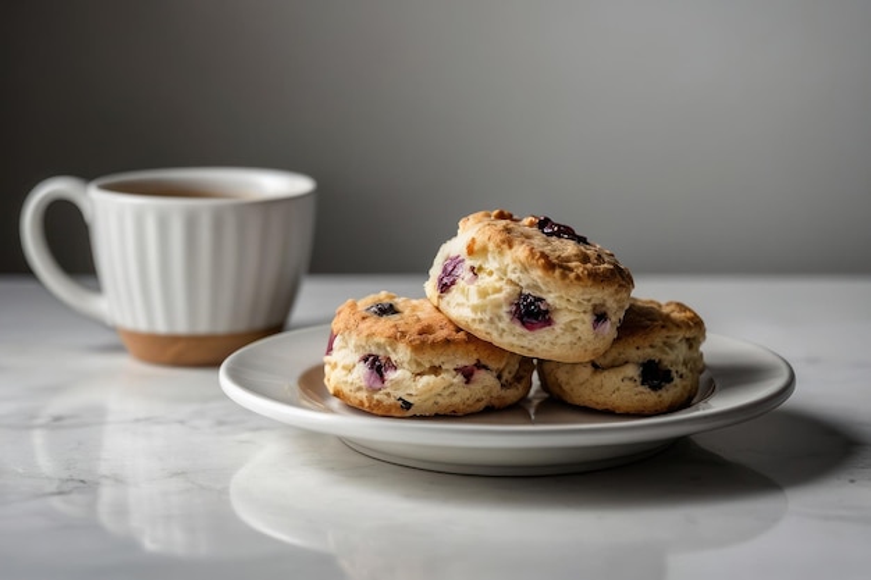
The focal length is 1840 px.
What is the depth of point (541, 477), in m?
0.63
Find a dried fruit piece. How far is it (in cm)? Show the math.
Pixel: (560, 231)
Endpoints: (539, 223), (589, 242)
Apparent size = √((589 − 539)² + (242 − 223)²) = 53 px
Physical size ≈ 1.9 cm
Depth = focal length × physical size ÷ apparent size = 1840 × 1.9 ÷ 53 = 66.0 cm
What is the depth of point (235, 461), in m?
0.66
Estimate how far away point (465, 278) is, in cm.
64.4
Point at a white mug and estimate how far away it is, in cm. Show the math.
Pixel: (182, 256)
Endpoints: (24, 251), (308, 256)
Apparent size = √((308 − 24)² + (256 − 251)²) = 284 px
Physical size ≈ 12.3 cm
Depth = focal length × physical size ÷ apparent size = 1840 × 12.3 ÷ 284 = 79.7 cm
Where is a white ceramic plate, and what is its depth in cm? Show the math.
Pixel: (502, 430)
Endpoints: (223, 388), (782, 401)
Apparent size = √((782 − 223)² + (401 − 388)²) = 559 px
Physical size ≈ 18.8 cm
Depth = focal length × physical size ÷ apparent size = 1840 × 18.8 ÷ 559 = 61.9 cm
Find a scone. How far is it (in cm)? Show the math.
Pixel: (416, 362)
Endpoints: (330, 342), (530, 387)
Apparent size = √((530 − 330)² + (387 − 342)²) = 205 px
Physical size ≈ 7.1 cm
Depth = focal length × physical size ÷ apparent size = 1840 × 7.1 ÷ 205 = 63.7 cm
